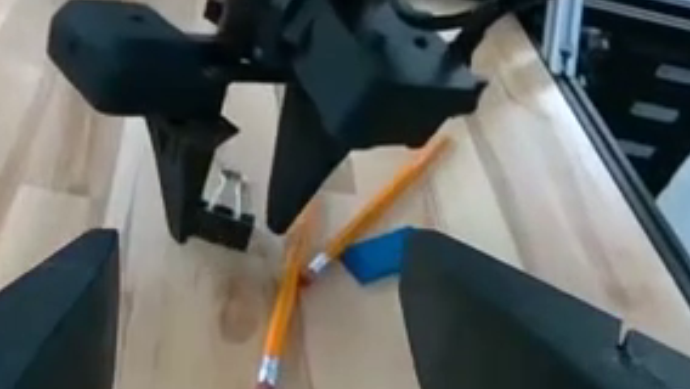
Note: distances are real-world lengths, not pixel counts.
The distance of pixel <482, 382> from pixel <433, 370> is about 1.2 centimetres.
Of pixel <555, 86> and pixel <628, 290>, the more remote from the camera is pixel <555, 86>.
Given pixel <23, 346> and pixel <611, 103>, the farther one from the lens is pixel <611, 103>.
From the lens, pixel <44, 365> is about 6.8 centimetres away.
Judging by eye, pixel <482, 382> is 8.9 centimetres from the camera.
